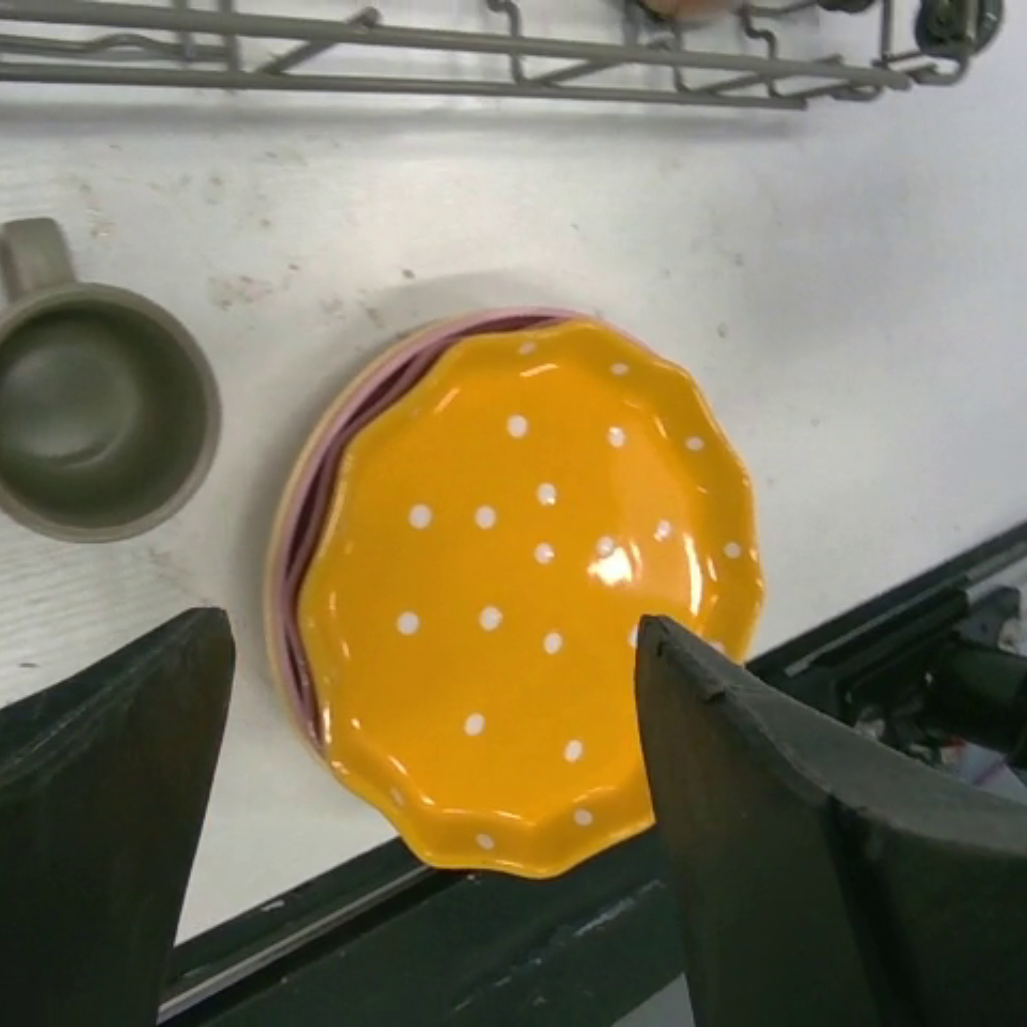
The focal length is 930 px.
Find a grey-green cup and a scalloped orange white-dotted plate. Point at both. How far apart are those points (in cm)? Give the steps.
Grey-green cup: at (86, 416), depth ≈ 27.8 cm
Scalloped orange white-dotted plate: at (540, 512), depth ≈ 33.6 cm
Difference across the image ≈ 14.4 cm
Depth difference = 33.6 - 27.8 = 5.8 cm
Total distance = √(difference across the image² + depth difference²) = √(14.4² + 5.8²) = 15.5 cm
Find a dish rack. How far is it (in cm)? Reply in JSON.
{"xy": [931, 48], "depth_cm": 37.0}
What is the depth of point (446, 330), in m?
0.312
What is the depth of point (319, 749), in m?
0.289
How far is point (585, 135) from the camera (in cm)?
37.3
